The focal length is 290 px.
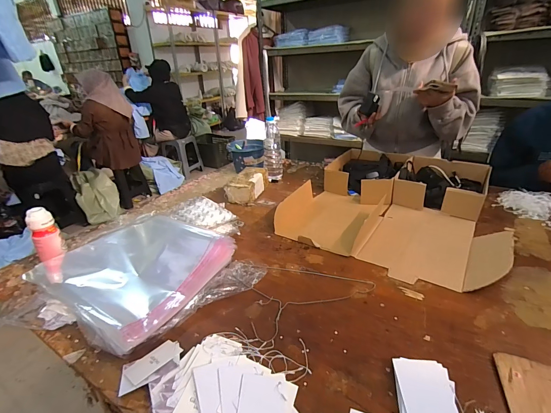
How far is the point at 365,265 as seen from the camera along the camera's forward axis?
738 millimetres

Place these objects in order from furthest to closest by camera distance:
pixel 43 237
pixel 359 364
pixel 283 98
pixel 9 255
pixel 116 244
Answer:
pixel 283 98 > pixel 9 255 > pixel 116 244 > pixel 43 237 > pixel 359 364

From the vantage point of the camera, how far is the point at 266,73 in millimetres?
2450

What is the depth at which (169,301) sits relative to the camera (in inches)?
23.79

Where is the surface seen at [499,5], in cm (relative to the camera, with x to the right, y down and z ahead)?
(127.0, -114.1, 163.9)

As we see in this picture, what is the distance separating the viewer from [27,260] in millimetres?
816

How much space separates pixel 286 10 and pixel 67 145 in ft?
6.89

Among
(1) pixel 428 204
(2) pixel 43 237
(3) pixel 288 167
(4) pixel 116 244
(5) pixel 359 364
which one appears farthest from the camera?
(3) pixel 288 167

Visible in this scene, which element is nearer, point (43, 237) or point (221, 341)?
point (221, 341)

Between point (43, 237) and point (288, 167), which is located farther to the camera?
point (288, 167)

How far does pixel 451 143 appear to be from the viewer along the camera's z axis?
74.35 inches

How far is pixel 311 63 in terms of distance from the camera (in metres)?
2.37

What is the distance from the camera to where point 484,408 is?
43.3cm

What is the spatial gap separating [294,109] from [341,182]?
164.3cm

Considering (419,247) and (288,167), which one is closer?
(419,247)

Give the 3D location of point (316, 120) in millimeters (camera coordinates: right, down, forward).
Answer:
(359, -751, 2514)

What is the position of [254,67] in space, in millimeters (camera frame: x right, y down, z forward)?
(-174, -1151, 2393)

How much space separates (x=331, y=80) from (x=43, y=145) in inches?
88.28

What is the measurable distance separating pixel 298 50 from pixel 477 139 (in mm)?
1420

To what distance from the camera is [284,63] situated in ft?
8.78

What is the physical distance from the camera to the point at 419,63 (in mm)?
1054

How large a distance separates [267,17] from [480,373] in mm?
2762

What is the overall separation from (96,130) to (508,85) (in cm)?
286.7
